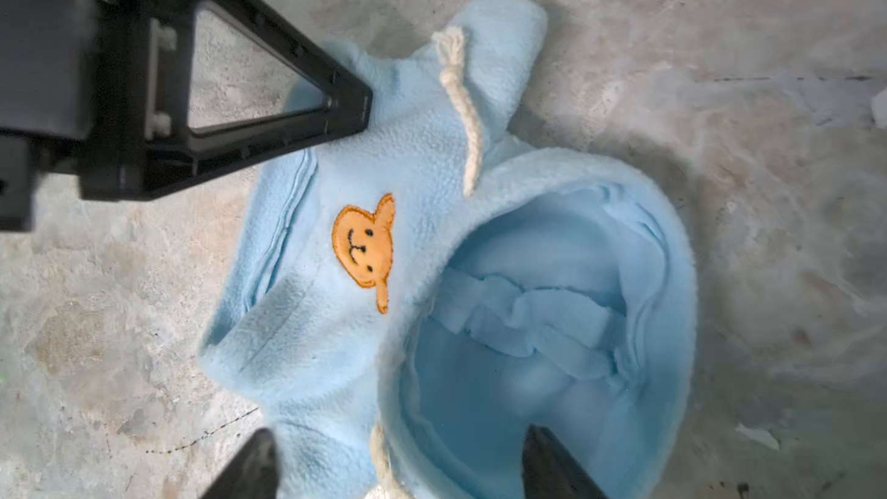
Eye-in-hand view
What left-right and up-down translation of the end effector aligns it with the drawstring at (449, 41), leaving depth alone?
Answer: 20 millimeters right, then 73 millimeters up.
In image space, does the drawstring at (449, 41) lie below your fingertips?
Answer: No.
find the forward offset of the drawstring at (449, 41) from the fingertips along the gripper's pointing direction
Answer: 98 millimeters.
